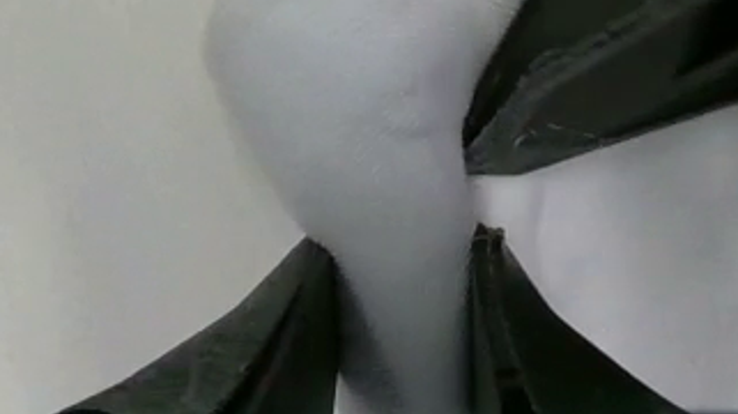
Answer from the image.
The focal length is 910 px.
How far to the side of the end effector does the compact white sock roll seen at (350, 44) lie? In millimetres, please.
7mm left
How far ahead of the fingertips, in the direction they point, is the compact white sock roll seen at (350, 44)? In millimetres, please.
9mm
